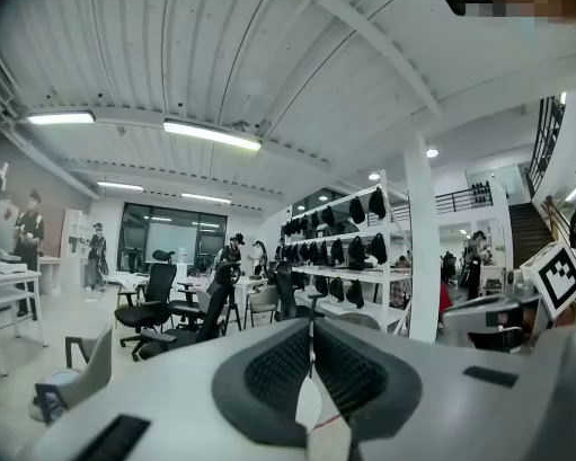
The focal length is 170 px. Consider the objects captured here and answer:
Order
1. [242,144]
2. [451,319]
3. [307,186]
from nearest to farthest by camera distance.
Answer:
[451,319] → [242,144] → [307,186]

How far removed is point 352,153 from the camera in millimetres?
2467

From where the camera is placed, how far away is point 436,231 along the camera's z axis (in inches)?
52.68

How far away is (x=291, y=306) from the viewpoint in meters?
1.93

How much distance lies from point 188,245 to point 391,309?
5.05m

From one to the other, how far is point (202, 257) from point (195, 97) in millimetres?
4106

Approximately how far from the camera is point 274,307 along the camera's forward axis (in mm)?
2311

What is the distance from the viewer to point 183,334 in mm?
1261

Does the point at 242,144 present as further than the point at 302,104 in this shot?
Yes

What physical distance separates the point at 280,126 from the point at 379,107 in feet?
4.19

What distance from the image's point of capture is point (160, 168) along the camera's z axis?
126.44 inches

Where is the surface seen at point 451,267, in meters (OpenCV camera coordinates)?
(5.611, 1.263, 4.259)

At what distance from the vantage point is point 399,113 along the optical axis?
1.56 m

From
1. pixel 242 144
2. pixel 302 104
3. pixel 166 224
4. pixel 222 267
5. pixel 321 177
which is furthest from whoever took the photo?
pixel 166 224

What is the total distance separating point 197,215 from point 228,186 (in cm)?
156.4

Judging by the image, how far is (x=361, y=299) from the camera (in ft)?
4.53

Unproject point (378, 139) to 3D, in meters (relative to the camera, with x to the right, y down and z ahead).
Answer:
(1.231, -1.302, 2.028)

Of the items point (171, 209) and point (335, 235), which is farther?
point (171, 209)

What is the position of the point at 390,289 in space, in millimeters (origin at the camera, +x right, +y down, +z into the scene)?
(1672, 967, 2398)

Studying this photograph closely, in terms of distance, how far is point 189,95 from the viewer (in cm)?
156.0

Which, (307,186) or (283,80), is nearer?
(283,80)

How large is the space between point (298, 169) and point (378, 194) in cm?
214.8

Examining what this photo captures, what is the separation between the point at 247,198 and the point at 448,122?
14.875 feet
